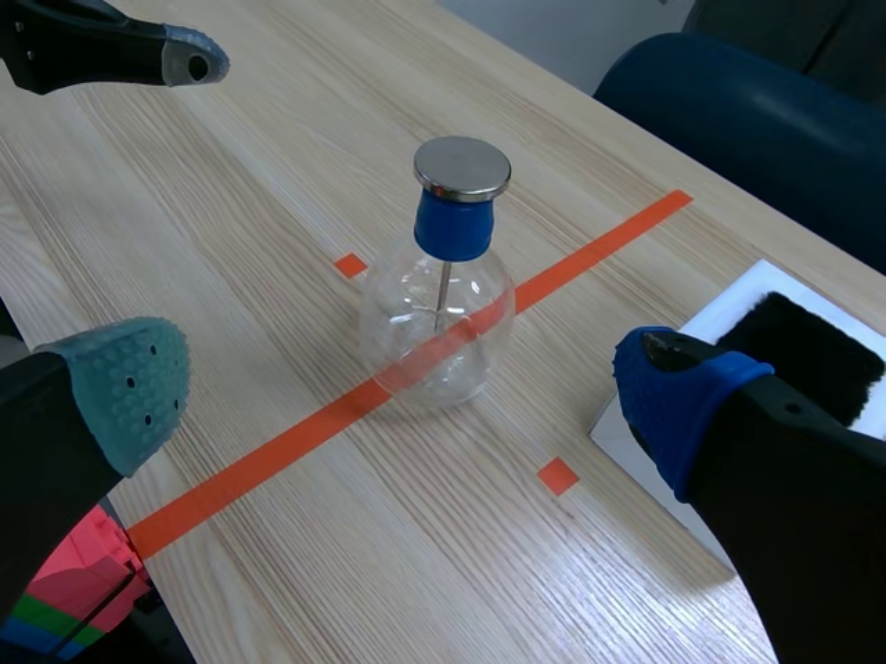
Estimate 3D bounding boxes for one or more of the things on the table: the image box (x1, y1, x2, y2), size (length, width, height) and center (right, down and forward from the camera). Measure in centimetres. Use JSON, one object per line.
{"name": "clear glass bottle", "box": [360, 137, 514, 407], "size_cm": [8.6, 6.5, 15.7], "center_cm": [-0.2, -1.8, 30.7]}

